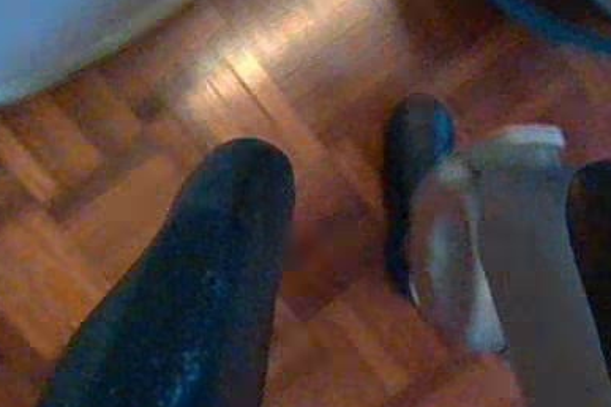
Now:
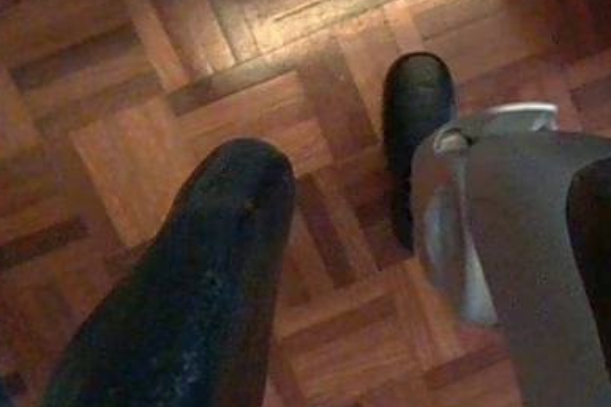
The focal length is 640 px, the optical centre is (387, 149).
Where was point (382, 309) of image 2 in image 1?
[315, 359]
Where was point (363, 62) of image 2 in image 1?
[228, 125]
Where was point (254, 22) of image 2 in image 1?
[112, 117]
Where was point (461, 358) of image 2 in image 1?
[406, 388]
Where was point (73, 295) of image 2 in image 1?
out of view
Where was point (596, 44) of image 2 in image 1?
[458, 48]
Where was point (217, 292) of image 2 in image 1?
on the gripper
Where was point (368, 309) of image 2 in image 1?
[301, 362]
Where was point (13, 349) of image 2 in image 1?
out of view
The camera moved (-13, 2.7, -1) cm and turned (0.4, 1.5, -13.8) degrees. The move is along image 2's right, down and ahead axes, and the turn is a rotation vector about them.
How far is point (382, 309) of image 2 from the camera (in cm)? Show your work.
Same point in image 1: (315, 359)
Lens distortion: small
Corrected for the turn = (315, 359) rotated by (-0.4, -1.5, 13.8) degrees = (249, 339)
Disparity in x = 249 - 382 = -133 px
Pixels from centre = 249 - 387 = -138 px
Depth = (focal length * move right - pixels from centre * move ahead) / disparity = (640 * (-13) - (-138) * (-1)) / (-133) = (-8320 - 138) / (-133) = -8458 / (-133) = 63.6 cm
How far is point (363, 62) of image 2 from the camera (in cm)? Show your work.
Same point in image 1: (228, 125)
Lens distortion: small
Corrected for the turn = (228, 125) rotated by (-0.4, -1.5, 13.8) degrees = (220, 90)
Disparity in x = 220 - 363 = -143 px
Pixels from centre = 220 - 387 = -167 px
Depth = (focal length * move right - pixels from centre * move ahead) / disparity = (640 * (-13) - (-167) * (-1)) / (-143) = (-8320 - 167) / (-143) = -8487 / (-143) = 59.3 cm
